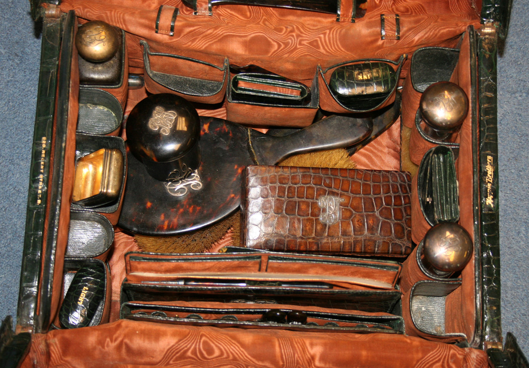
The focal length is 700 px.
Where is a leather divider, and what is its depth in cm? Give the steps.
Location: (258, 316)
Opposite edges: (120, 312), (402, 322)
Size in pixels = √((402 - 120)² + (322 - 312)²) = 282 px
Physical size ≈ 24.5 cm
Distance = focal length × physical size / size in pixels = 700 × 24.5 / 282 = 60.8 cm
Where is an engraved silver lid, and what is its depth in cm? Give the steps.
Location: (447, 248)
Opposite edges: (438, 275), (454, 222)
Size in pixels = √((454 - 438)² + (275 - 222)²) = 55 px
Physical size ≈ 4.7 cm
Distance = focal length × physical size / size in pixels = 700 × 4.7 / 55 = 59.8 cm
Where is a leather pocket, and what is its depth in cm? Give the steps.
Location: (270, 100)
Opposite edges: (227, 96), (317, 105)
Size in pixels = √((317 - 227)² + (105 - 96)²) = 90 px
Physical size ≈ 9.0 cm
Distance = focal length × physical size / size in pixels = 700 × 9.0 / 90 = 70.0 cm
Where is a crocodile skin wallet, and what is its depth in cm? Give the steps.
Location: (326, 210)
Opposite edges: (242, 205), (410, 216)
Size in pixels = √((410 - 242)² + (216 - 205)²) = 168 px
Physical size ≈ 16.2 cm
Distance = focal length × physical size / size in pixels = 700 × 16.2 / 168 = 67.5 cm
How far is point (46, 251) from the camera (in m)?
0.593
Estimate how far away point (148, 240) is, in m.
0.709
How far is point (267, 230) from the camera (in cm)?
66.3
